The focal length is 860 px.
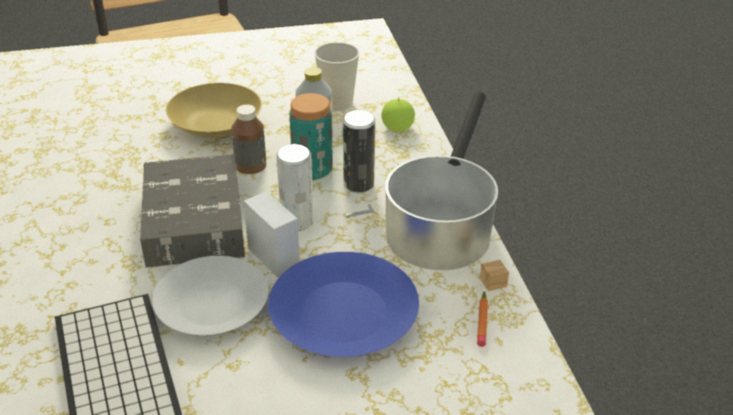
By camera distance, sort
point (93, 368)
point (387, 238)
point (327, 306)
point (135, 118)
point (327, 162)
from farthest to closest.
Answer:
point (135, 118), point (327, 162), point (387, 238), point (327, 306), point (93, 368)

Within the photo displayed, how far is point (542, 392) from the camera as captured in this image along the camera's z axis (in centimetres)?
111.4

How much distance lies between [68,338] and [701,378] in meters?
1.629

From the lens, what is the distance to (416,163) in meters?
1.370

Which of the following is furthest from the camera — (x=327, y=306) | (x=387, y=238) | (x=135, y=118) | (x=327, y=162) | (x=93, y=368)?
(x=135, y=118)

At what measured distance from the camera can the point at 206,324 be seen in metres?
1.200

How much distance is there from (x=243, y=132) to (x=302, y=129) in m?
0.107

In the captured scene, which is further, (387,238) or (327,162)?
(327,162)

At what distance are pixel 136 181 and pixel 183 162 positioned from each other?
0.109 m

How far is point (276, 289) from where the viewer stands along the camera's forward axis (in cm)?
123.0

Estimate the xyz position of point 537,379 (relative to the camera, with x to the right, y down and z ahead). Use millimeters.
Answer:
(224, 225, 1131)

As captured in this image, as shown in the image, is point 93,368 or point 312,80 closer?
point 93,368

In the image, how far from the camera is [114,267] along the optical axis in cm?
129.8

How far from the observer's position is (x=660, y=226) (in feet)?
8.738

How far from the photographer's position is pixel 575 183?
2837 mm

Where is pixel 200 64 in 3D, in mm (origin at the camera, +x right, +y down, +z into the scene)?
(-346, -299, 1805)

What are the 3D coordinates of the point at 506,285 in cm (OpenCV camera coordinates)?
(20.7, 11.5, 126.9)

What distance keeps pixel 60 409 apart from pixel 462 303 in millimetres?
557

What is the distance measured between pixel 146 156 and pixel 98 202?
14.4 cm

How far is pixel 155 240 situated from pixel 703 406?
147.4 cm

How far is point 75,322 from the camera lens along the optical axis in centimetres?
118.8

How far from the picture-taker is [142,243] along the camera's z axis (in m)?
1.269

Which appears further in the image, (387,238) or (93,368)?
(387,238)
